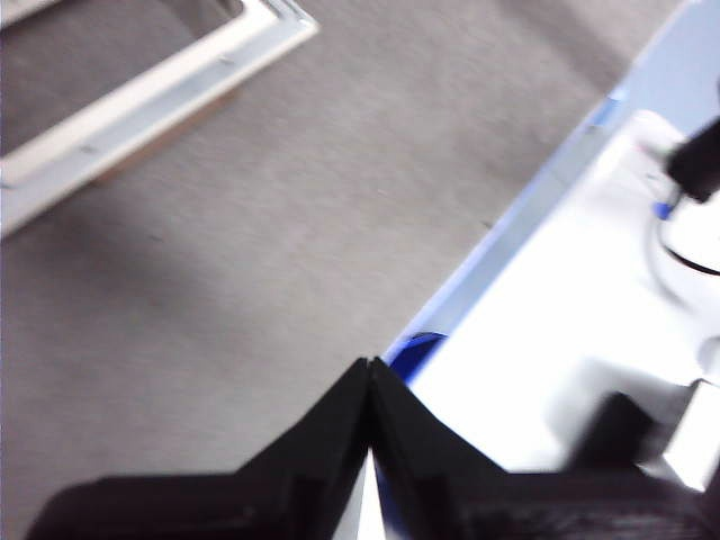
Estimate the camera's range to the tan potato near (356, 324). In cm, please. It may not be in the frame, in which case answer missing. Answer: missing
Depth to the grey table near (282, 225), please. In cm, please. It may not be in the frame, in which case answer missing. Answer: 40.9 cm
